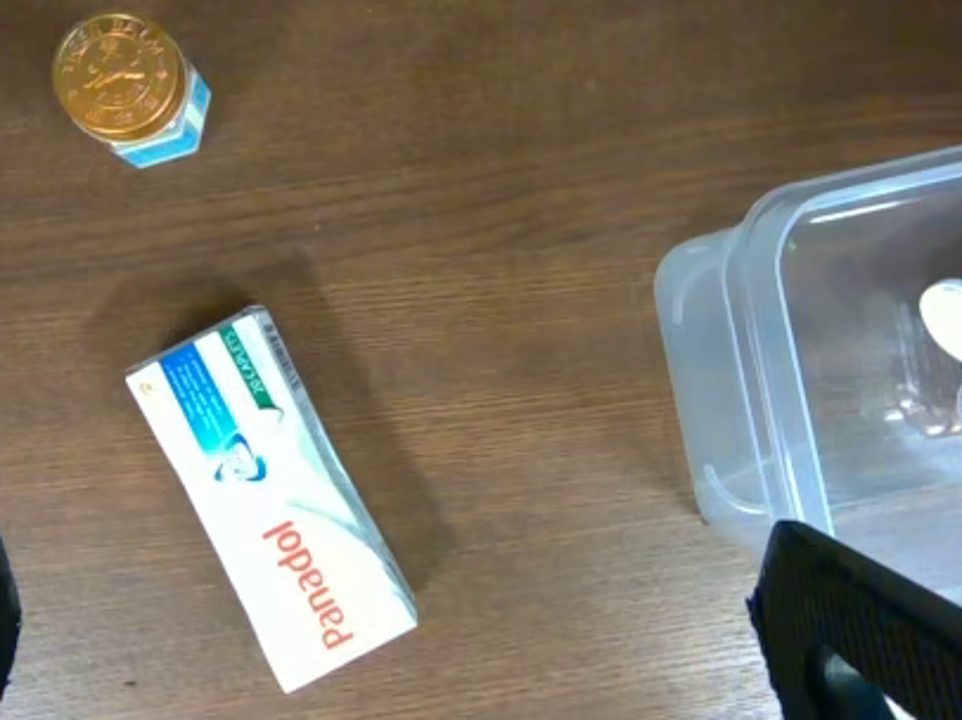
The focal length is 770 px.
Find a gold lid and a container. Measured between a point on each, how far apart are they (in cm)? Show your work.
Gold lid: at (119, 65), depth ≈ 23.6 cm
Container: at (861, 434), depth ≈ 29.3 cm
Gap across the image ≈ 29.1 cm
Depth gap = 29.3 − 23.6 = 5.7 cm
Total distance = √(gap across the image² + depth gap²) = √(29.1² + 5.7²) = 29.7 cm
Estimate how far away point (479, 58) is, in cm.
29.2
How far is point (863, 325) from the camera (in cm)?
29.4
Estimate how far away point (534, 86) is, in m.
0.292
